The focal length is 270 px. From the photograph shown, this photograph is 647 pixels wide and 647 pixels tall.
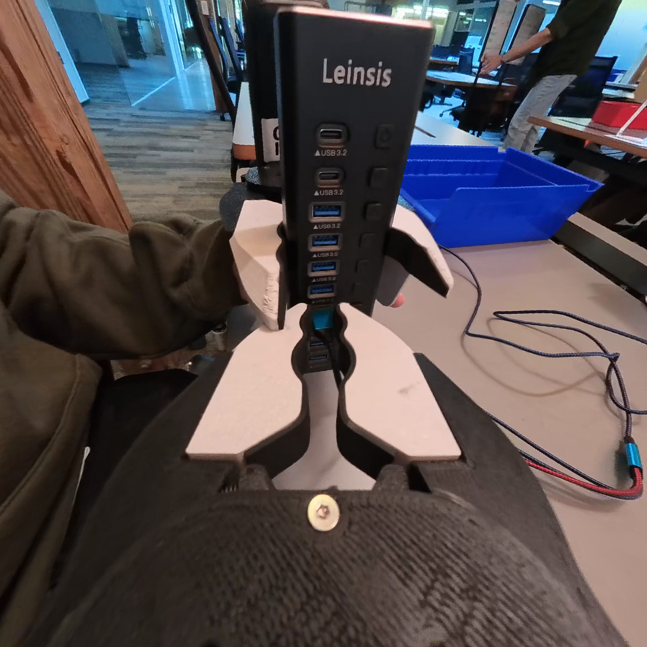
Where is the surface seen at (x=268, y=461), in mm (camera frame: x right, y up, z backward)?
(-14, -35, -68)

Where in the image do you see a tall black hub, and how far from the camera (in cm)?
[350, 140], 10.2 cm

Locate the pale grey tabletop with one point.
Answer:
(525,315)

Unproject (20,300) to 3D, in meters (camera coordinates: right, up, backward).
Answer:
(-0.246, 0.019, -0.221)

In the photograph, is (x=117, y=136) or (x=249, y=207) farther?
(x=117, y=136)

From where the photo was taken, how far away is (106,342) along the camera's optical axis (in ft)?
0.835

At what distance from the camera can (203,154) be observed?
9.480 feet

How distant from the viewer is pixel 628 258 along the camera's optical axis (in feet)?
1.594

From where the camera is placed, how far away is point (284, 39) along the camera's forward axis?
3.17 inches

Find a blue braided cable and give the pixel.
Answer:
(560, 355)

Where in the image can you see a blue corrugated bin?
(490, 196)

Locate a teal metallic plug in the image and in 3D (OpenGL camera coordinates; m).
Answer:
[321,320], at (-0.001, 0.002, -0.149)

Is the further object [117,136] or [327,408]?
[117,136]

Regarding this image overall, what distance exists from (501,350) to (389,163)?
281 millimetres

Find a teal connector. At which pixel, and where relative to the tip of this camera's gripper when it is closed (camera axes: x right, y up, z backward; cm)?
(632,458), offset (24.6, -11.6, -7.2)

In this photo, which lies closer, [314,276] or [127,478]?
[127,478]

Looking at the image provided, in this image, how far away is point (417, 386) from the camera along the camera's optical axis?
0.269 ft

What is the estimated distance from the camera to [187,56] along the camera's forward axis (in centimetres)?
449.7

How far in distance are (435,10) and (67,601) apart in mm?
7751

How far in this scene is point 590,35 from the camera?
1778 mm

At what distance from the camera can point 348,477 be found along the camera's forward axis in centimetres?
20.6

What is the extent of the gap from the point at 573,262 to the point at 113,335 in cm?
66.5

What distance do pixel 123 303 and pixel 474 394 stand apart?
0.341 meters
